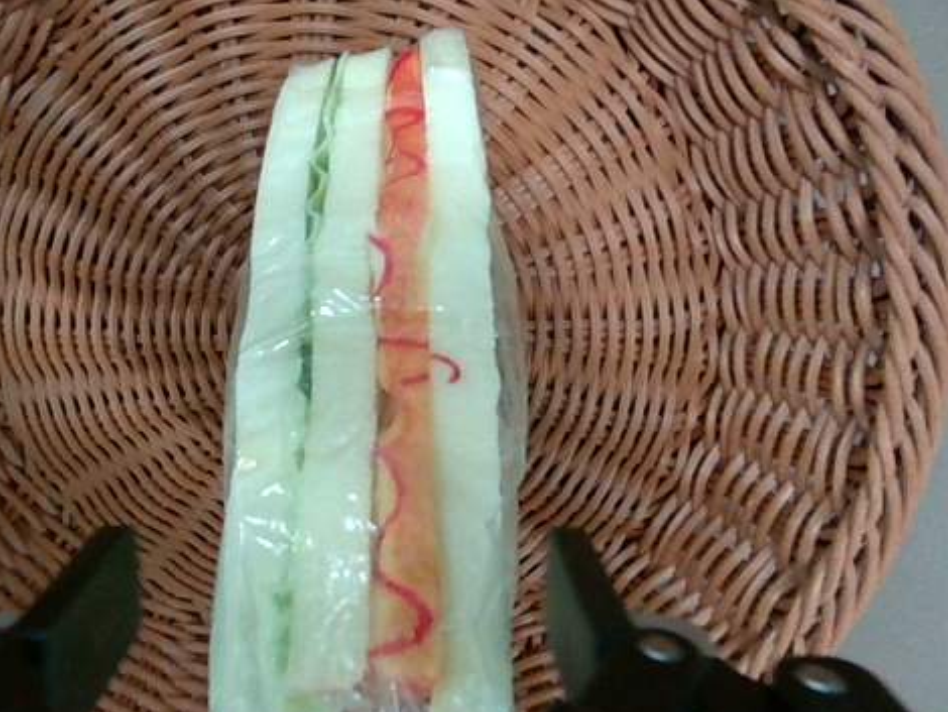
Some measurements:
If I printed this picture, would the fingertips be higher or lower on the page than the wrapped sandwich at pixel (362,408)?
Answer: Lower.
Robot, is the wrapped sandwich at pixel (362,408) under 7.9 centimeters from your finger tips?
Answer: Yes.
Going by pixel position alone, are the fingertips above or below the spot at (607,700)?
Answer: Above.
